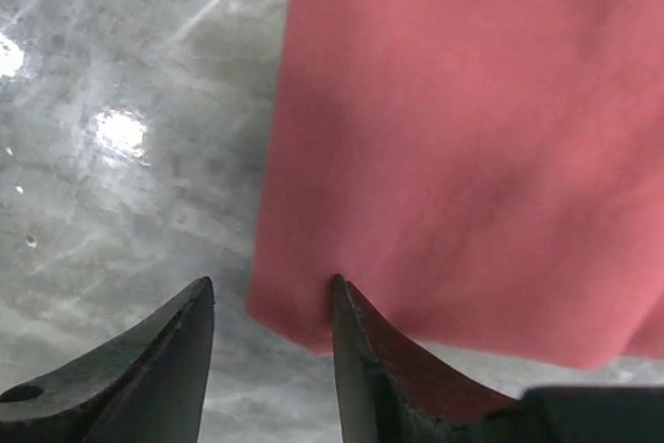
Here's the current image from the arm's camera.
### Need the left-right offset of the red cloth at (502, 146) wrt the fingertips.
Probably 0.063 m to the right.

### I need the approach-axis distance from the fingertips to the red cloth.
Close to 0.034 m.

